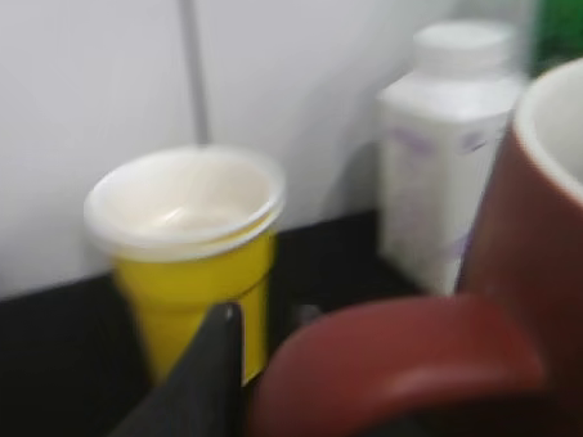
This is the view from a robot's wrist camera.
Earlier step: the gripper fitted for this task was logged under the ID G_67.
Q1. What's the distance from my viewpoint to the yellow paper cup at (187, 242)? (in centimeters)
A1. 21.0cm

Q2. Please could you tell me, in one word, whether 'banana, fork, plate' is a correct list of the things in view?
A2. No

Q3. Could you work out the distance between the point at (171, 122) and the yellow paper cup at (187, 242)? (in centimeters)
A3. 11.3cm

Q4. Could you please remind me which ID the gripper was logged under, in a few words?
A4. Gripper ID G_67

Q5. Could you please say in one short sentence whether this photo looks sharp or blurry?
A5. The photo looks blurry.

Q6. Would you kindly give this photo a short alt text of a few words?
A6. Yellow cup, white bottle and red mug

